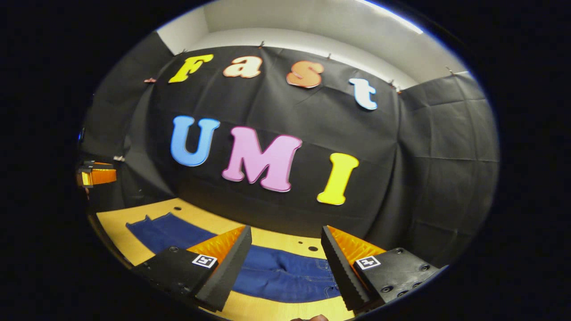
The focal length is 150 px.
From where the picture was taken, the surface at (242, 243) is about 10.1 cm away.
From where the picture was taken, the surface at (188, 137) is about 66.3 cm away.
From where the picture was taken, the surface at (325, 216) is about 75.8 cm away.
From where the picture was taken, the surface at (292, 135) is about 72.7 cm away.
